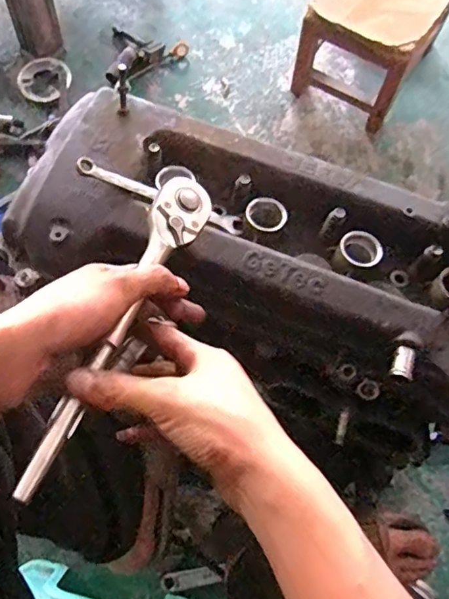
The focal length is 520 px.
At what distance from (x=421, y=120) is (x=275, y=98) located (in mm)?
342

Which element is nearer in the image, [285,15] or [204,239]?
[204,239]

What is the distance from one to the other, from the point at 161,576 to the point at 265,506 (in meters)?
0.786

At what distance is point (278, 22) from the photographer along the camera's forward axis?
132.1cm

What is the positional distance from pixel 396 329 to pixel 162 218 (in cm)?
21.2

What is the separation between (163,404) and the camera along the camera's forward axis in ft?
0.894

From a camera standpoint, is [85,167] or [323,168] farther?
[323,168]

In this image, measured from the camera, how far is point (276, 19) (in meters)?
1.320

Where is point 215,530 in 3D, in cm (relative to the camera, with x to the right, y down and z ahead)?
(-1.7, 41.9, 94.7)

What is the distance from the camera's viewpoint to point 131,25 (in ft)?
4.266

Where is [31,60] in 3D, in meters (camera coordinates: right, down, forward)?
(-0.467, -0.578, 1.217)

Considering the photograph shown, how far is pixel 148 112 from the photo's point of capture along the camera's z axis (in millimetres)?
490

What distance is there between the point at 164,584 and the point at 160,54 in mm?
1152

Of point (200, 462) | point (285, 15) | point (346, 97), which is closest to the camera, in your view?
point (200, 462)

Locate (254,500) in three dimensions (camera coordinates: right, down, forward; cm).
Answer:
(1.4, 9.9, 25.8)

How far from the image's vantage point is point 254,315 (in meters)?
0.468

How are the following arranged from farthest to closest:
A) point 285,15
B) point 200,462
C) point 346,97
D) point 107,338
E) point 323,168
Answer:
point 285,15 > point 346,97 > point 323,168 > point 107,338 > point 200,462

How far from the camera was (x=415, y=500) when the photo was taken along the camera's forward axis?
3.345 feet

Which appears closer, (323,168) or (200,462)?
(200,462)

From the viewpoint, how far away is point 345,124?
4.026 feet

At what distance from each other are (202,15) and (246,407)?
1.292 m

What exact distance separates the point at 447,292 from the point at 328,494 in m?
0.279

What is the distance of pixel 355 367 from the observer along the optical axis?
0.463 metres
